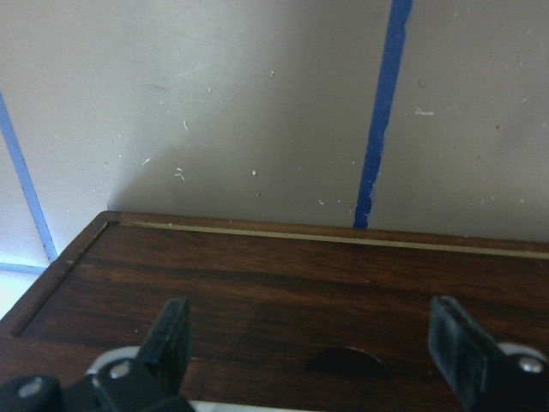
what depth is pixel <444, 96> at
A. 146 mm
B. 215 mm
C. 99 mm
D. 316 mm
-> B
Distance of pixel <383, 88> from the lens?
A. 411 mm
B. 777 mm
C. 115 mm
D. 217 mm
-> D
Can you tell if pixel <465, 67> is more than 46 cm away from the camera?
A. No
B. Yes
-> A
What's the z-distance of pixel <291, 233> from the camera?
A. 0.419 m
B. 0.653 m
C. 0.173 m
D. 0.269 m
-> D
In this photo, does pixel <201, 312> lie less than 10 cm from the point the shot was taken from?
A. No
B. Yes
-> A
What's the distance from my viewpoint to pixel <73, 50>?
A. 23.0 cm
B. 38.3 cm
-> A
